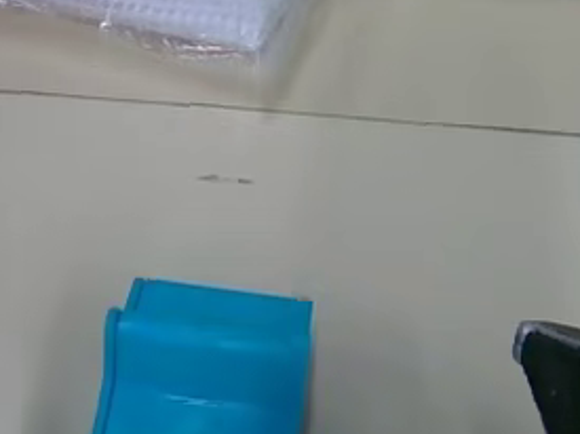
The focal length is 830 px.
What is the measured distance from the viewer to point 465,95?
0.689 feet

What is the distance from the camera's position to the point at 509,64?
8.60 inches

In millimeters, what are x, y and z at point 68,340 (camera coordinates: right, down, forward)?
(-42, 23, 153)

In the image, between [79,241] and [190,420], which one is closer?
[190,420]

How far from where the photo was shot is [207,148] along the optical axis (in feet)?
0.64

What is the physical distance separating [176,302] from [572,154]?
10.8 centimetres

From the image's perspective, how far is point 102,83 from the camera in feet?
0.70

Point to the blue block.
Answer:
[205,390]

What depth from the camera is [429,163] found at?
19.3cm

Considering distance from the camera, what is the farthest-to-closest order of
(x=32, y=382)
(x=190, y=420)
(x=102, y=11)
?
(x=102, y=11) > (x=32, y=382) > (x=190, y=420)

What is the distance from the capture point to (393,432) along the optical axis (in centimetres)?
14.2

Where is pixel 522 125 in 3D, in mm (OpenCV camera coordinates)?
(52, -20, 202)

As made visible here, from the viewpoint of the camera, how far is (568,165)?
19.3 centimetres

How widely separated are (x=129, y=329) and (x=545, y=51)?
14.4cm

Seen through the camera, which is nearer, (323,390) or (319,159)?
(323,390)

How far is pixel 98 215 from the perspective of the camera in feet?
0.58

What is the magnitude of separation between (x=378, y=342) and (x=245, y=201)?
4.6cm

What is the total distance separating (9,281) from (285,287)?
5.6 cm
